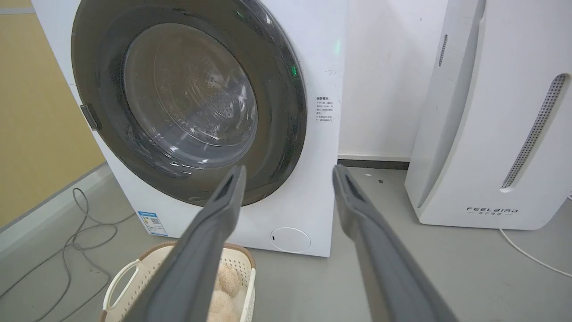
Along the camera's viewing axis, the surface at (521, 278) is 0.55m out.
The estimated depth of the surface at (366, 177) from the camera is 0.98m.
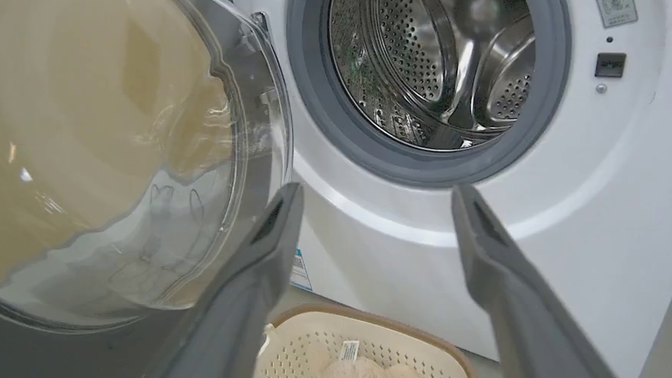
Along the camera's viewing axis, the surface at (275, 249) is 0.09m out.
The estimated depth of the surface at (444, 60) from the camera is 0.75m.
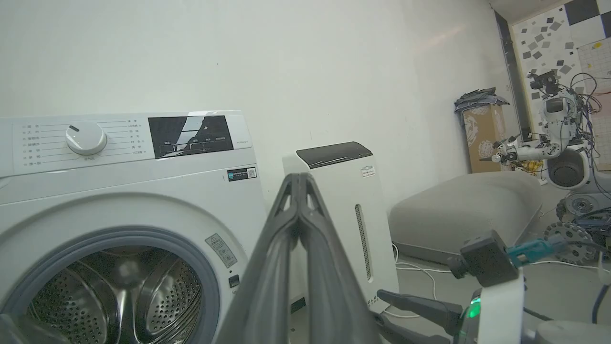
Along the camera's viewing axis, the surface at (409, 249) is 1.38m out.
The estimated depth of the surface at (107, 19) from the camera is 0.81m.
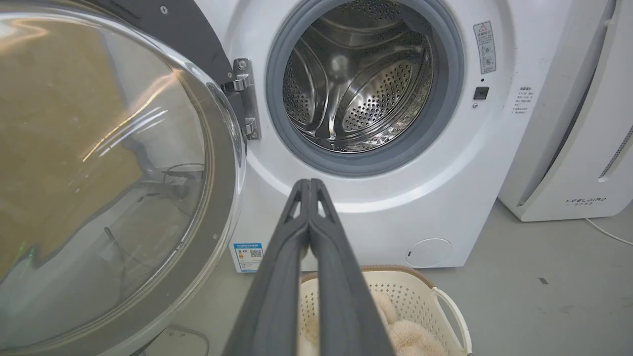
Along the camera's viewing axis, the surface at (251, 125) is 0.42m out.
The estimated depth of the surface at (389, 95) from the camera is 0.46m.
